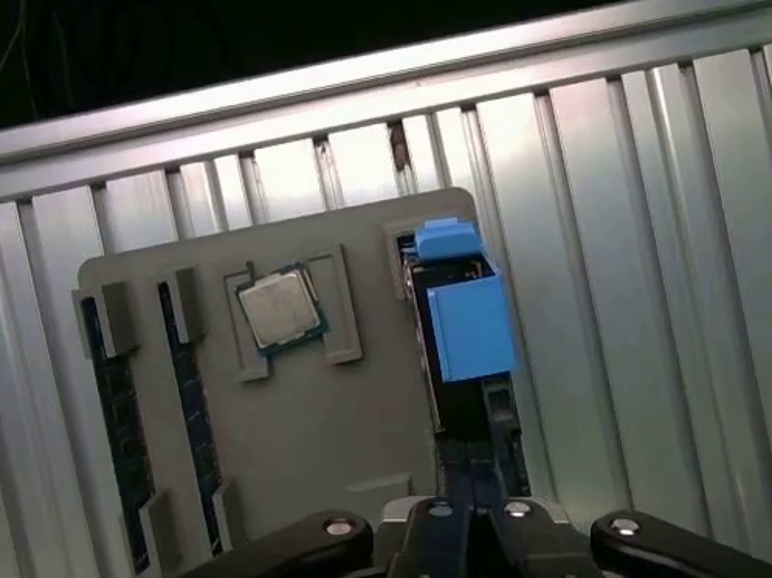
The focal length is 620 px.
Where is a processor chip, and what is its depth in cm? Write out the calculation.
Pixel: (279, 304)
Edge pixels: (268, 274), (296, 343)
Span in pixels = √((296 - 268)² + (343 - 274)²) = 74 px
True span ≈ 3.7 cm
Depth = focal length · true span / span in pixels = 620 · 3.7 / 74 = 31.0 cm
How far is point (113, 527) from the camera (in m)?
0.32
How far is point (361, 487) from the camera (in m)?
0.32
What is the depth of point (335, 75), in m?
0.32
